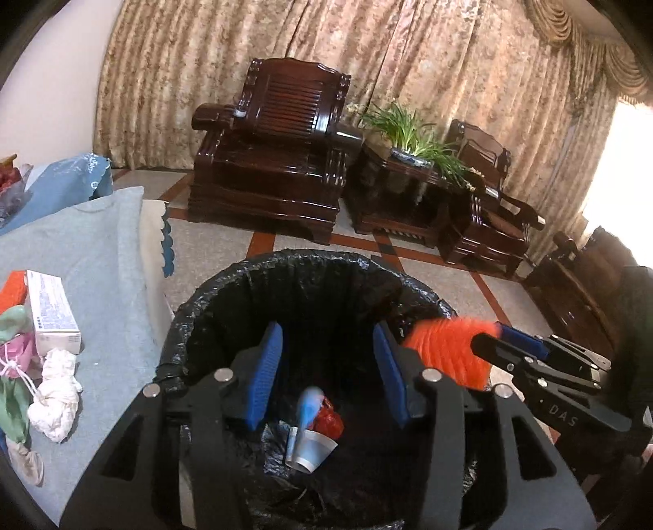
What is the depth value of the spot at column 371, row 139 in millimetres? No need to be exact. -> 1707
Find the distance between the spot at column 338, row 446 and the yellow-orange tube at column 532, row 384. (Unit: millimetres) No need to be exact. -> no yellow-orange tube visible
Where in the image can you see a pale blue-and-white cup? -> column 312, row 451
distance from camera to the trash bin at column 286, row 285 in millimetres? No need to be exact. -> 315
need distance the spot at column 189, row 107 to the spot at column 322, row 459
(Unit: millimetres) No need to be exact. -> 2252
